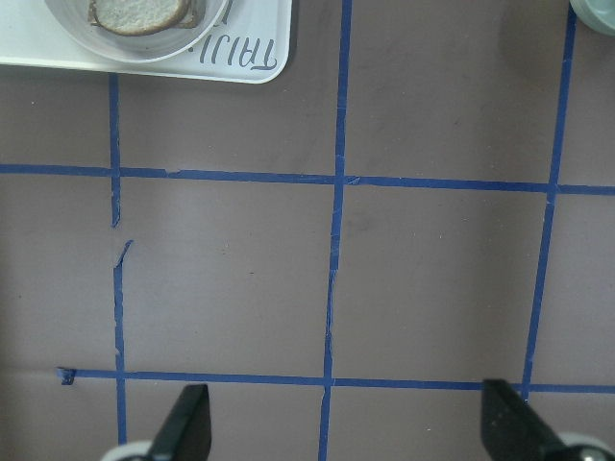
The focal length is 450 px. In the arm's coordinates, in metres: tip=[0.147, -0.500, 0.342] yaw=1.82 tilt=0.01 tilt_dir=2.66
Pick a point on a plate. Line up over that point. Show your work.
Plate: pixel (135, 39)
Spot straight below the gripper: (318, 251)
Error right in the picture ~ -0.183 m
Error up in the picture ~ 0.228 m
Picture right, in the arm's axes = (cos(yaw), sin(yaw)) = (cos(1.82), sin(1.82)) = (-0.247, 0.969)
Picture up, in the arm's axes = (-sin(yaw), cos(yaw)) = (-0.969, -0.247)
Move = error right * picture right + error up * picture up = -0.183 * (-0.247, 0.969) + 0.228 * (-0.969, -0.247) = (-0.176, -0.234) m
New position = tip + move = (0.147, -0.500) + (-0.176, -0.234) = (-0.029, -0.734) m
Distance to move = sqrt((-0.176)**2 + (-0.234)**2) = 0.293 m
Already lined up (within 0.02 m)? 0.293 >= 0.02, so no
